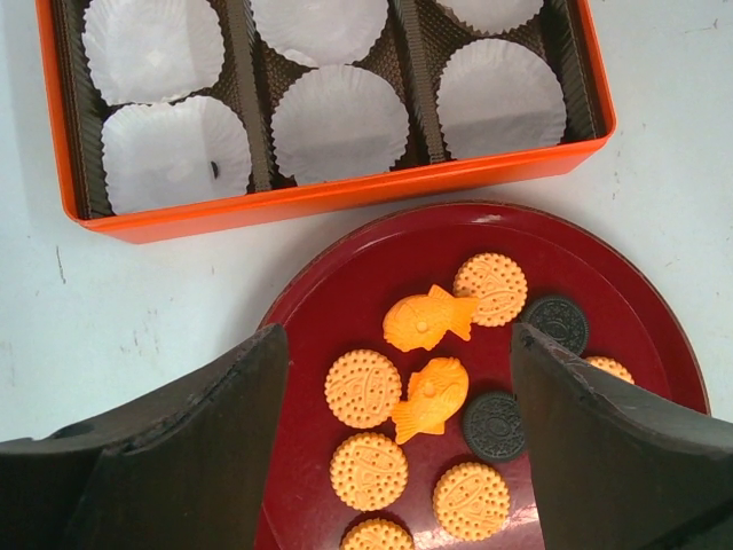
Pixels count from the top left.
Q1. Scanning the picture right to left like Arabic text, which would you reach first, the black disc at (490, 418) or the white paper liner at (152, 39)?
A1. the black disc

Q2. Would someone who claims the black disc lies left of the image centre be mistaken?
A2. yes

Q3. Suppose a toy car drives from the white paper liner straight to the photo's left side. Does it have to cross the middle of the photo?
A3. no

